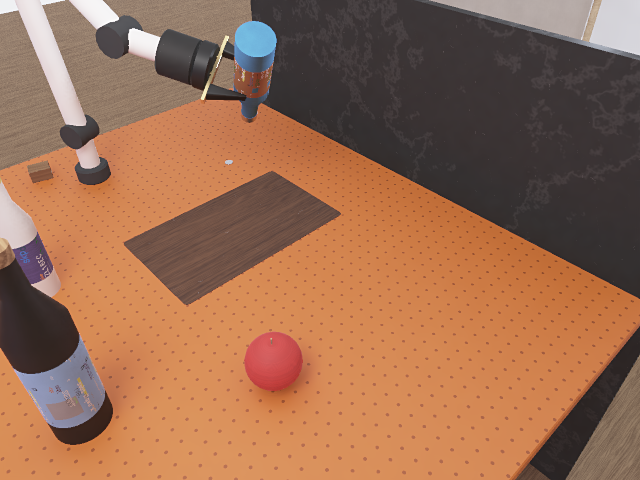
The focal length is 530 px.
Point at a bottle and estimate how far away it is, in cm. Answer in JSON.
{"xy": [253, 65], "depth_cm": 78.3}
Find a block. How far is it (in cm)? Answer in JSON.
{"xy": [40, 171], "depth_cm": 113.9}
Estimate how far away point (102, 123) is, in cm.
296.5
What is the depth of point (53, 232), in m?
1.016
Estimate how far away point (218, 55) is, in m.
0.875
